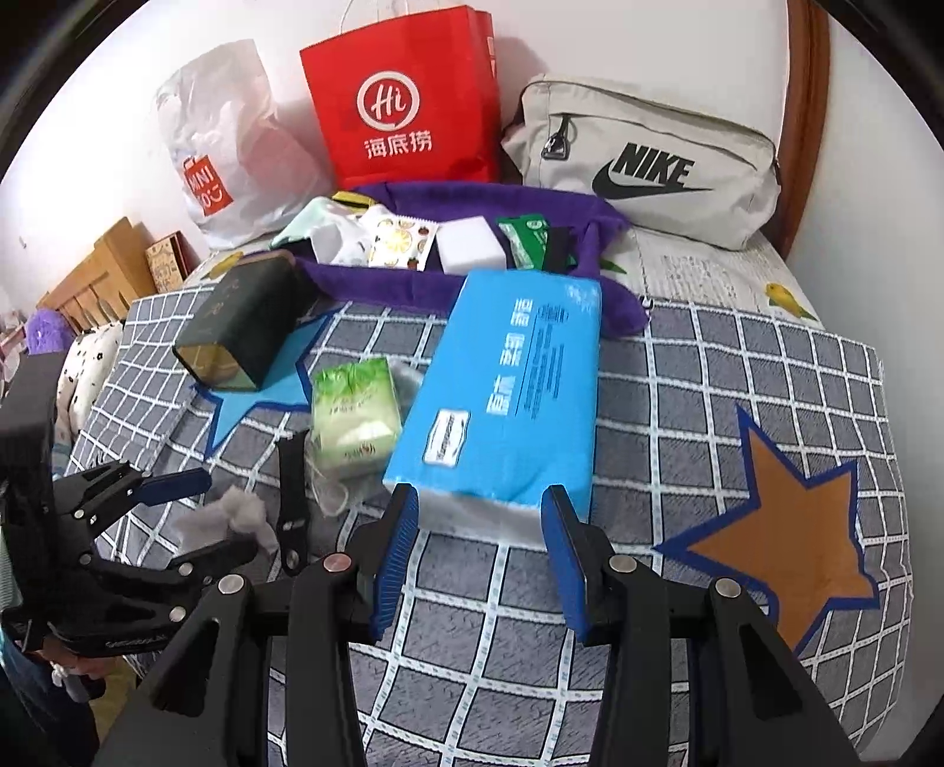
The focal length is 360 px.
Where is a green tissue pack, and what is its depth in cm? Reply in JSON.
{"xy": [355, 411], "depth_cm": 20.5}
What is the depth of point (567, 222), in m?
0.351
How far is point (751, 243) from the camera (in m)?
0.355
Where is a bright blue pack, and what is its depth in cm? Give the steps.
Location: (502, 413)
Edge pixels: (417, 394), (595, 416)
Size in the image = √((595 − 417)² + (416 − 394)²) = 179 px
True size ≈ 8.3 cm
Depth = focal length × true size ÷ size in the image = 360 × 8.3 ÷ 179 = 16.7 cm
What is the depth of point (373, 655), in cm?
14.8
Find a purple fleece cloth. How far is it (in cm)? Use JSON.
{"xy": [595, 222], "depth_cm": 30.4}
